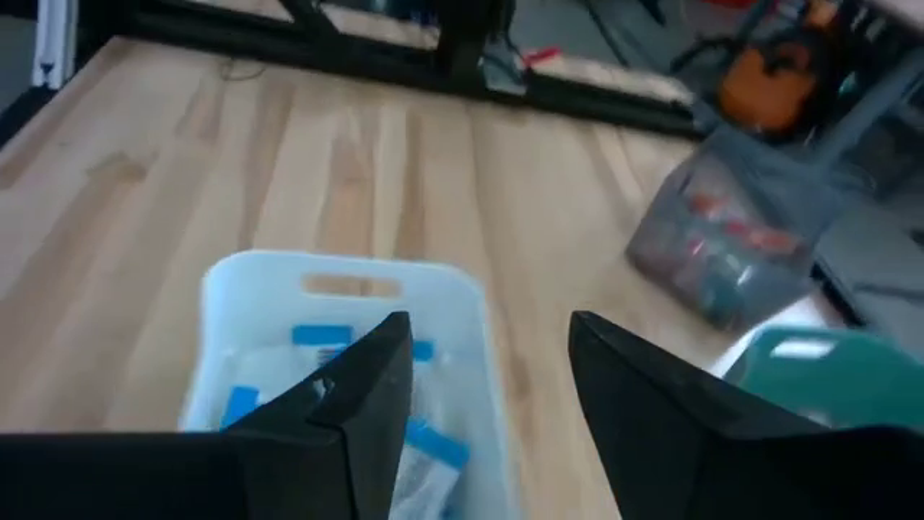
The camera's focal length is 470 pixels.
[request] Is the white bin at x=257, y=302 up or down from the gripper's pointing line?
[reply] Move the gripper down.
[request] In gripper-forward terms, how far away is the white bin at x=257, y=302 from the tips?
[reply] Around 13.2 centimetres forward.
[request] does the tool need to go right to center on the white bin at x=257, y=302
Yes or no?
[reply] No
